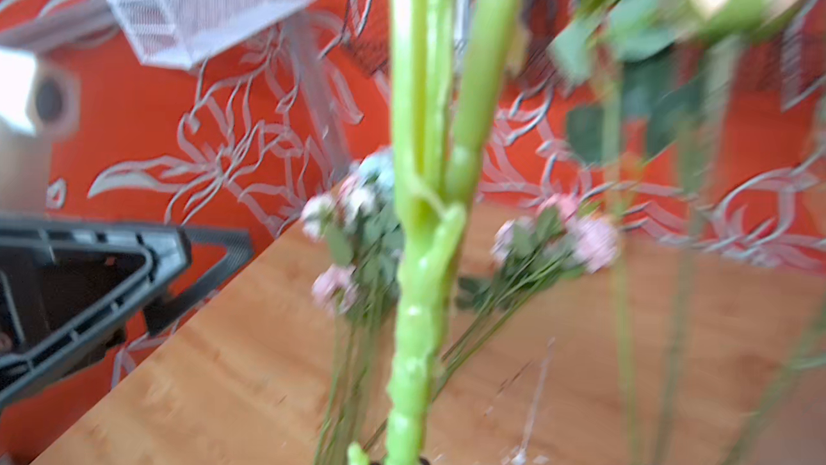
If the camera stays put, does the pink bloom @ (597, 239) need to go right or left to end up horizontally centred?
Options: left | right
left
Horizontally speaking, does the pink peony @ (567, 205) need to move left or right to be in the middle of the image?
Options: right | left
left
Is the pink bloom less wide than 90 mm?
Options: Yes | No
Yes
